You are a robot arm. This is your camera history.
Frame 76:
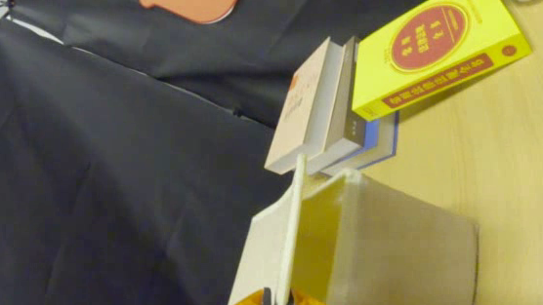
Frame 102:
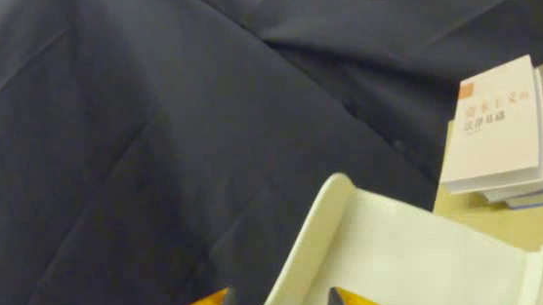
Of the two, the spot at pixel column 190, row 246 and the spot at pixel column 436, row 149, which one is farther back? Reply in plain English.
Of the spot at pixel column 190, row 246 and the spot at pixel column 436, row 149, the one sitting further away is the spot at pixel column 436, row 149.
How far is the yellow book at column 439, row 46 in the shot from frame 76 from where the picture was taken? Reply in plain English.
The camera sees the yellow book at column 439, row 46 in the shot from frame 76 at a depth of 0.354 meters.
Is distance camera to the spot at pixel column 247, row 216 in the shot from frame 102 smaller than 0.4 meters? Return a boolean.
False
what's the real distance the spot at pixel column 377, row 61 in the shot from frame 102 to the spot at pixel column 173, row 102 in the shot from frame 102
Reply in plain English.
The distance of the spot at pixel column 377, row 61 in the shot from frame 102 from the spot at pixel column 173, row 102 in the shot from frame 102 is about 0.580 meters.
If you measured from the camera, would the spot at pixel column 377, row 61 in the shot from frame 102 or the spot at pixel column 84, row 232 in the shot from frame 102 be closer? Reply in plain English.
Depth-wise, of the spot at pixel column 377, row 61 in the shot from frame 102 and the spot at pixel column 84, row 232 in the shot from frame 102, the nearer is the spot at pixel column 84, row 232 in the shot from frame 102.
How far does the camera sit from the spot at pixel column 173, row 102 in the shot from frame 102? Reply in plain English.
As far as I can tell, the spot at pixel column 173, row 102 in the shot from frame 102 is 0.853 meters from the camera.
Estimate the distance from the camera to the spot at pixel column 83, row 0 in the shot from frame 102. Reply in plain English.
The distance from the camera to the spot at pixel column 83, row 0 in the shot from frame 102 is 0.847 meters.
